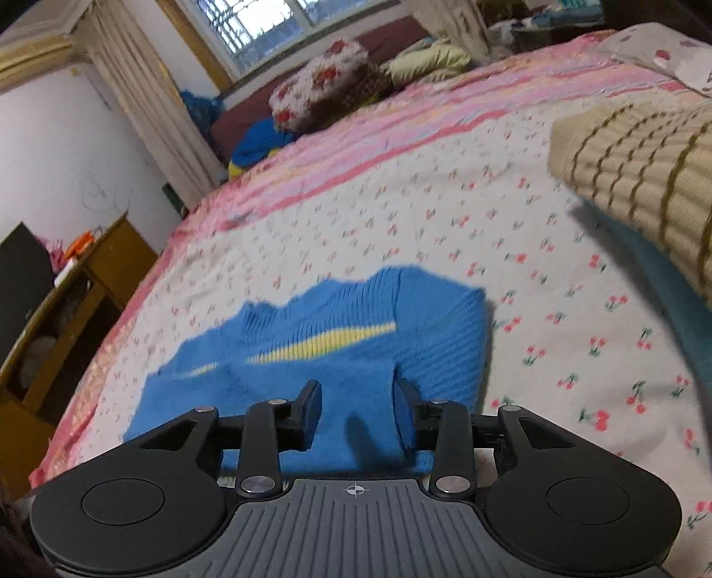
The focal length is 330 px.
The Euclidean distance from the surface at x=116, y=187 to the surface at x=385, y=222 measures 229.1 cm.
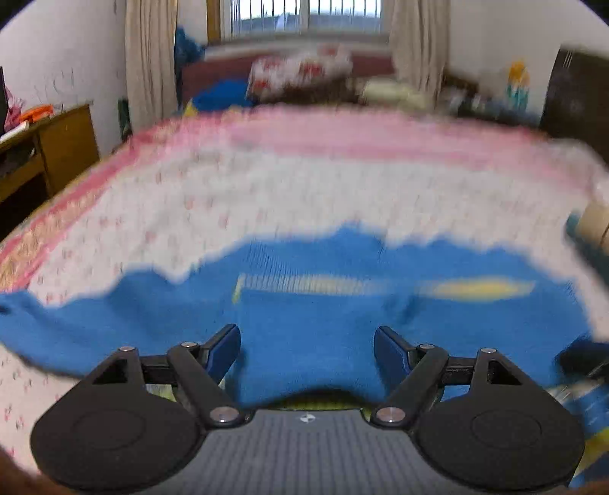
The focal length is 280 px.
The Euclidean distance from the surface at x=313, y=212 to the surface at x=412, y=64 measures 198.9 cm.
